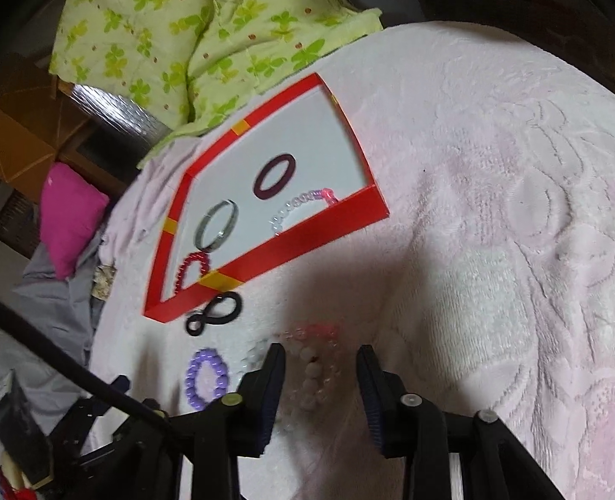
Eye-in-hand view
Q: Estimate, in the real 3D scene, the distance from the spot at (435, 156) to the spot at (278, 298).
A: 16 cm
Q: For this image, is the spot at (278, 298) less than 8.9 cm away from the camera?
A: no
Q: How far back from the lens is the spot at (289, 435)?
A: 12 cm
Q: does the spot at (435, 156) sit closer to the lens than the spot at (375, 374) does
A: no
Q: How far is the spot at (256, 449) from me, looking through this camera?
A: 6 cm
